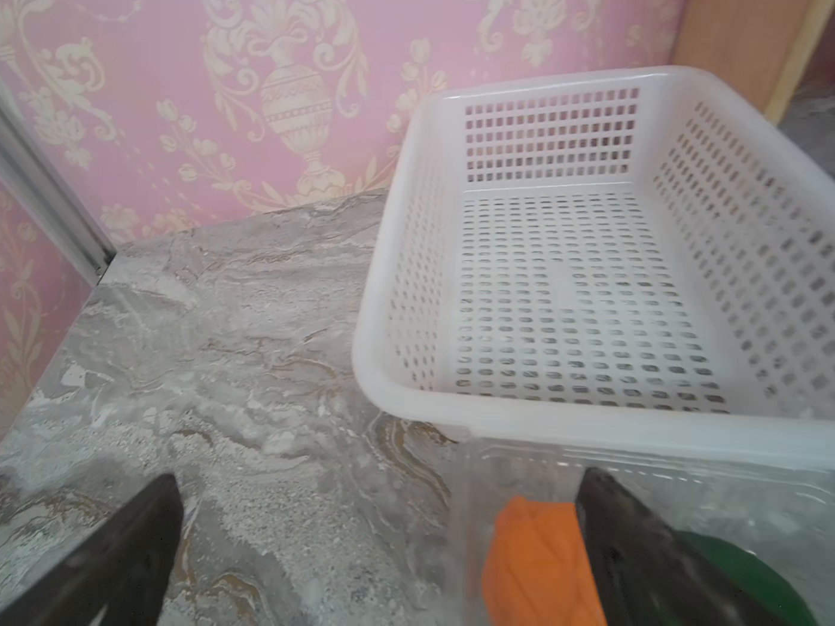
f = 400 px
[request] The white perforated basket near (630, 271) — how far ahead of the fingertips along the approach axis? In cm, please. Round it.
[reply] 25
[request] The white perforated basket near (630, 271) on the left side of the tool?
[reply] no
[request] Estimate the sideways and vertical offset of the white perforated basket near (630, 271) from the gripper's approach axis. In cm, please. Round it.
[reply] 22 to the right; 8 down
